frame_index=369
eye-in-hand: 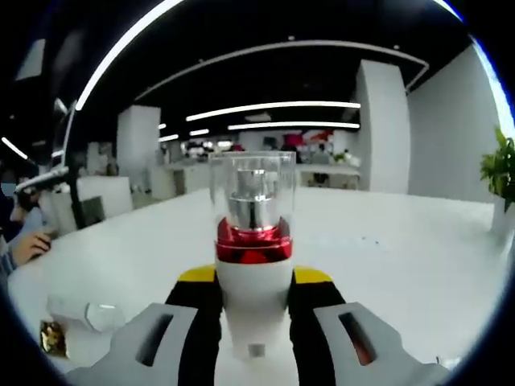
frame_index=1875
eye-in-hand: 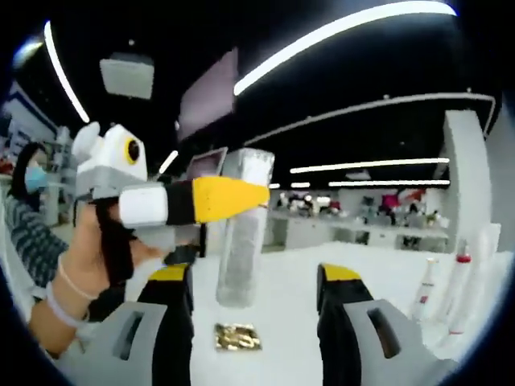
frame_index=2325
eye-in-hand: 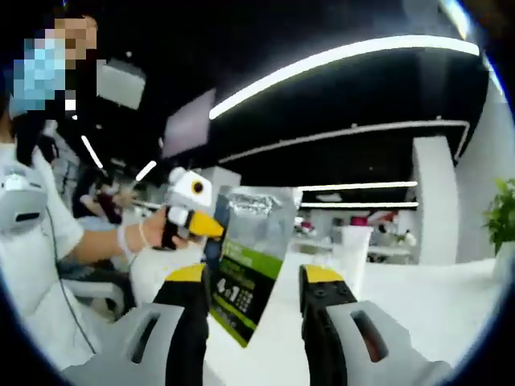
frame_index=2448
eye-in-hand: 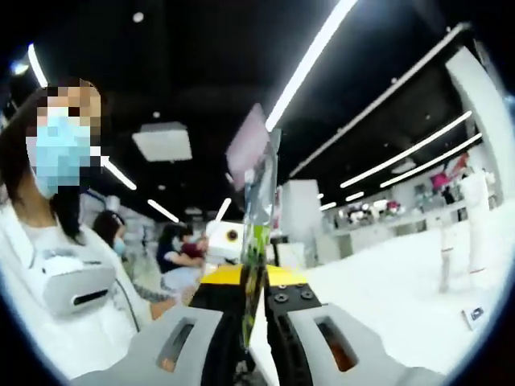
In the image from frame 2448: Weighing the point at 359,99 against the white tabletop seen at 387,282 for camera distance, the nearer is the white tabletop seen at 387,282.
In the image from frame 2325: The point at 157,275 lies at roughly 33.4 cm from the camera.
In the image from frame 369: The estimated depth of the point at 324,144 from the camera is 439.5 cm.
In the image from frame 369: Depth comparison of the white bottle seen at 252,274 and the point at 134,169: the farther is the point at 134,169.
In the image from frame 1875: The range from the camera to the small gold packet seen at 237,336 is 18.1 cm.
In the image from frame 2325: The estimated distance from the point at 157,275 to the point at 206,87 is 271.7 cm.
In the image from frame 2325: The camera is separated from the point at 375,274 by 57.6 cm.
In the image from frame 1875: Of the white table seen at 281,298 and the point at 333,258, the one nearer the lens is the white table seen at 281,298.
